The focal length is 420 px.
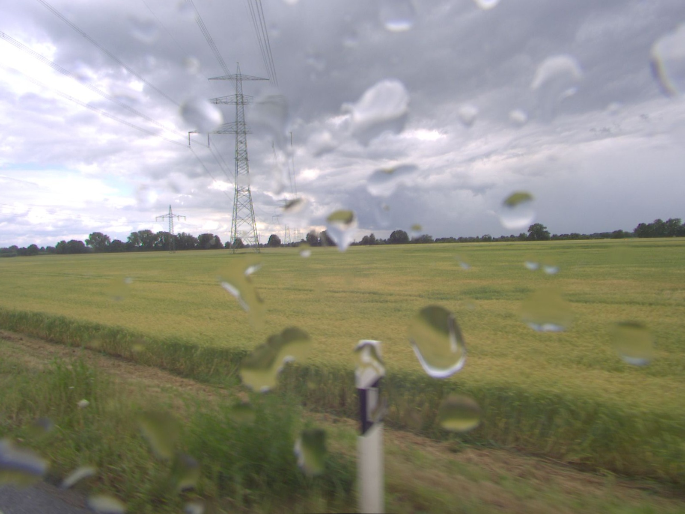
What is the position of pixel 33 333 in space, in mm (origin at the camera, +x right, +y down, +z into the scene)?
(-9858, 2347, 13474)

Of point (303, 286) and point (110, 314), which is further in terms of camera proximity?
point (303, 286)

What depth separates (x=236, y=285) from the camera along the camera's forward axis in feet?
88.2

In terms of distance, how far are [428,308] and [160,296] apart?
13059 millimetres

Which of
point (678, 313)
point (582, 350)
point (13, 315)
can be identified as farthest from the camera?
point (13, 315)

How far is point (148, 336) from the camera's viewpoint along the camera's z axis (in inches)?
388

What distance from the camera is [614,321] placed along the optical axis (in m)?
11.5

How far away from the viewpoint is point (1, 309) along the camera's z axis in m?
15.3

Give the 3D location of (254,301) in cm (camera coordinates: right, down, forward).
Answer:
(-375, 183, 1787)

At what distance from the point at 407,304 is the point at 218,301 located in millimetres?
8126

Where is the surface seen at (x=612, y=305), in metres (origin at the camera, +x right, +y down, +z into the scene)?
(9.40, 1.64, 14.51)

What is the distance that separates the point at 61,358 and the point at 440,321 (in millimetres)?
9624

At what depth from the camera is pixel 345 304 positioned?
16854mm

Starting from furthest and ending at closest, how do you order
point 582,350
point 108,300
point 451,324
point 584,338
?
point 108,300
point 451,324
point 584,338
point 582,350

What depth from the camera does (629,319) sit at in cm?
1202

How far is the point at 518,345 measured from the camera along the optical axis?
9016 mm

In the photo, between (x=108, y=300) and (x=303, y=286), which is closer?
(x=108, y=300)

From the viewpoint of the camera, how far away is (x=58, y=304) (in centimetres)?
1751

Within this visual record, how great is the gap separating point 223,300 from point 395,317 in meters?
8.59

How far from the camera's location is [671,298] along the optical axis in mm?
16625

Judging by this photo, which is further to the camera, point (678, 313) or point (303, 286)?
point (303, 286)

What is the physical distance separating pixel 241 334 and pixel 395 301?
9.37m

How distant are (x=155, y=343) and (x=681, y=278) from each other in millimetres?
28900
